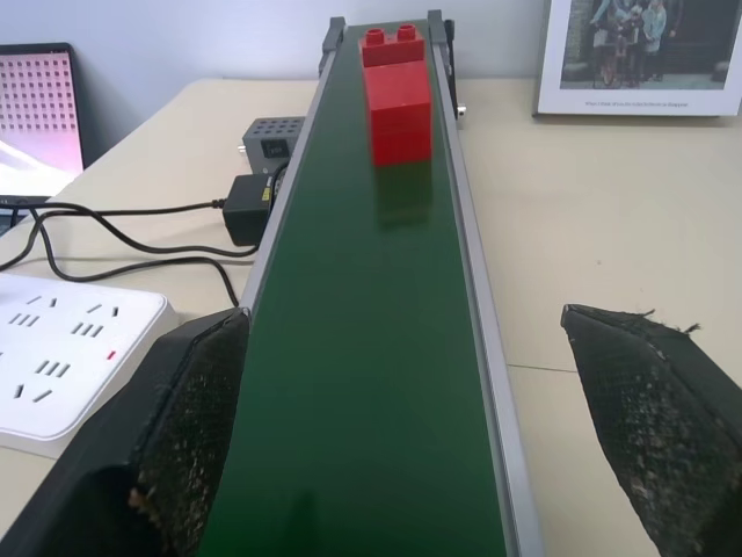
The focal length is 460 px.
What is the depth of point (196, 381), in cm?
7.0
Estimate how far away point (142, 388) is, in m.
0.064
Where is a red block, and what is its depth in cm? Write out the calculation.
Pixel: (383, 49)
Endpoints: (360, 49), (424, 41)
Size in the image = sqrt((424 - 360)^2 + (49 - 41)^2) = 64 px
Physical size ≈ 3.3 cm
Distance from the camera = focal length * physical size / size in the image = 460 * 3.3 / 64 = 23.7 cm
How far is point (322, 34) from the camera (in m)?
0.544
